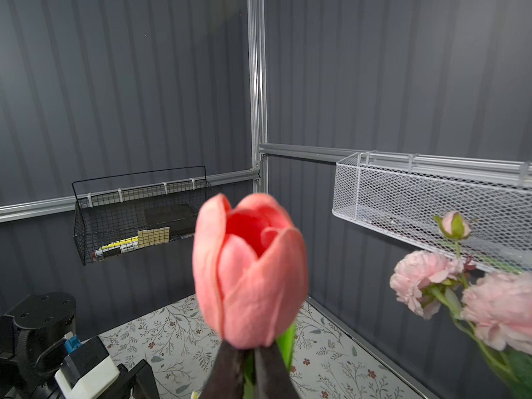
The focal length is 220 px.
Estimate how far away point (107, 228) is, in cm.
64.1
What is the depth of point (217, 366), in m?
0.060
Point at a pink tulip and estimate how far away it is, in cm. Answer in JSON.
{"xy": [262, 288], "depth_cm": 6.5}
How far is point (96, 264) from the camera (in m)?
0.653
